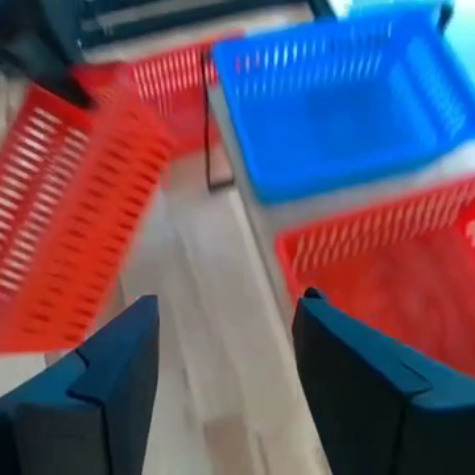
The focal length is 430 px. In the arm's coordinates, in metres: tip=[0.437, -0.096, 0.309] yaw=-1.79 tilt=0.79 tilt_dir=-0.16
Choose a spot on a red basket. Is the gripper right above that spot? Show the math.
Red basket: at (449, 264)
Where the gripper would land: (216, 399)
Error right in the image ≈ 0.158 m
Error up in the image ≈ 0.076 m
Image right, in the arm's axes = (cos(yaw), sin(yaw)) = (cos(-1.79), sin(-1.79)) = (-0.217, -0.976)
Image up, in the arm's axes = (-sin(yaw), cos(yaw)) = (0.976, -0.217)
Move = error right · image right + error up · image up = 0.158 · (-0.217, -0.976) + 0.076 · (0.976, -0.217) = (0.040, -0.171) m
New position = tip + move = (0.437, -0.096) + (0.040, -0.171) = (0.477, -0.267) m
Length of the move = √(0.040² + (-0.171)²) = 0.176 m
Lined up (within 0.02 m)? 0.176 ≥ 0.02, so no
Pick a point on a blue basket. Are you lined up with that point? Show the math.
Blue basket: at (355, 103)
Where the gripper would land: (216, 399)
Error right in the image ≈ 0.112 m
Error up in the image ≈ 0.206 m
Image right, in the arm's axes = (cos(yaw), sin(yaw)) = (cos(-1.79), sin(-1.79)) = (-0.217, -0.976)
Image up, in the arm's axes = (-sin(yaw), cos(yaw)) = (0.976, -0.217)
Move = error right · image right + error up · image up = 0.112 · (-0.217, -0.976) + 0.206 · (0.976, -0.217) = (0.177, -0.154) m
New position = tip + move = (0.437, -0.096) + (0.177, -0.154) = (0.614, -0.250) m
Length of the move = √(0.177² + (-0.154)²) = 0.235 m
Lined up (within 0.02 m)? 0.235 ≥ 0.02, so no
